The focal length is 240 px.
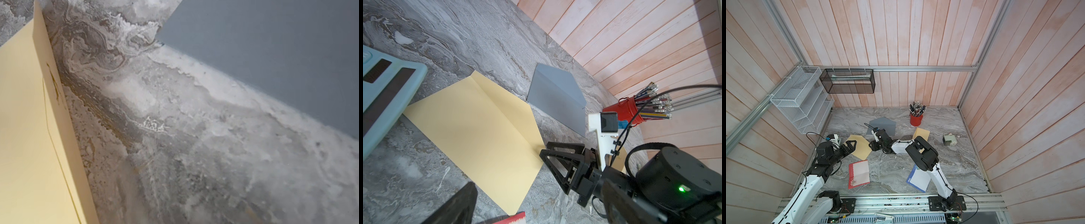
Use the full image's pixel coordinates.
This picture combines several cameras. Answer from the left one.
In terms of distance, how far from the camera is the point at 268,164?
10.6cm

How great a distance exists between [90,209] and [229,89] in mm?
89

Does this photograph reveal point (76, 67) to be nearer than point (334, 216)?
No

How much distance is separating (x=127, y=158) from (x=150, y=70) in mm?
50

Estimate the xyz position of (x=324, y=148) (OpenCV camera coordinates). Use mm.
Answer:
(52, 13, 104)

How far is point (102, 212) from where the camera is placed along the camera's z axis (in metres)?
0.113

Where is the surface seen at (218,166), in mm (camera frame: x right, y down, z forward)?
(16, 23, 110)

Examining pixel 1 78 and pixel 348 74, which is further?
pixel 1 78

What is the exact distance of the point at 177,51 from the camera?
0.454 feet

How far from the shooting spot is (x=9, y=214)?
12.5cm

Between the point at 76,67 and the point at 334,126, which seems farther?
the point at 76,67

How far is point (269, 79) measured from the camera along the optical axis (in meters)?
0.119

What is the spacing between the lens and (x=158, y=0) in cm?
15.7

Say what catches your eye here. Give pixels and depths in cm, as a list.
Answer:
- yellow envelope (9,158): 14.2 cm

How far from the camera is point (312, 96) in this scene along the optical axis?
11.2cm

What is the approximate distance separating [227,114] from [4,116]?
0.162 meters

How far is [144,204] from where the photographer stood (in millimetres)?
110

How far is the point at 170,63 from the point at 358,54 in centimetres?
7.7
